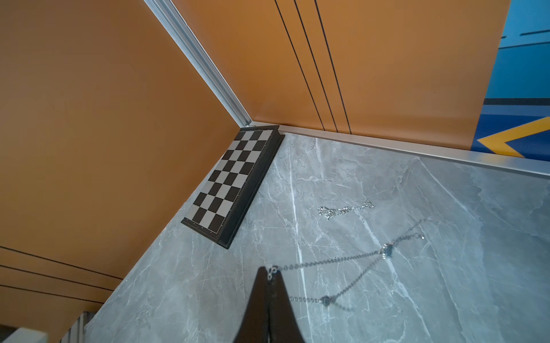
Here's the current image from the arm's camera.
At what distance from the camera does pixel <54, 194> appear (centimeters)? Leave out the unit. 45.4
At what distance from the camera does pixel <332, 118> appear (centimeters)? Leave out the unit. 46.0
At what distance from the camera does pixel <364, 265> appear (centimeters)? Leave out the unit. 28.0
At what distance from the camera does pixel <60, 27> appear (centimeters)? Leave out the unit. 40.6
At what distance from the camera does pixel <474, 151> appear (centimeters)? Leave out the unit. 31.3
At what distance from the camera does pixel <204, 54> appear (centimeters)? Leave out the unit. 57.7
